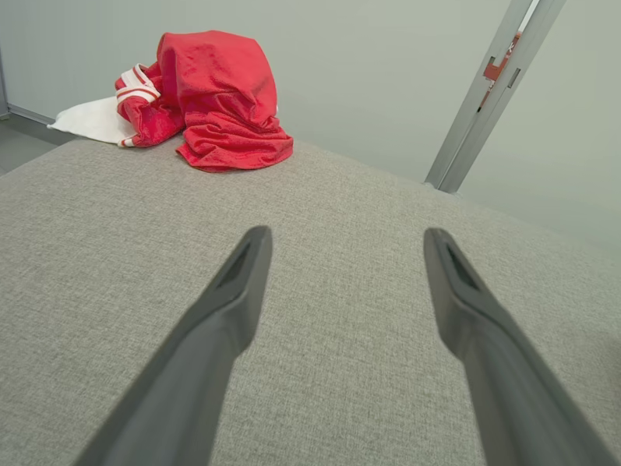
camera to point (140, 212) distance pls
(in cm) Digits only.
29.1
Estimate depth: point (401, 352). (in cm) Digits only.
24.1
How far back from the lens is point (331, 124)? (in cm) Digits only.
75.4
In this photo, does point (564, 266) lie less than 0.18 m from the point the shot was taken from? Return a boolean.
False
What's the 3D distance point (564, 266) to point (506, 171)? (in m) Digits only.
0.403
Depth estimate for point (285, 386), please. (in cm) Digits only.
20.9
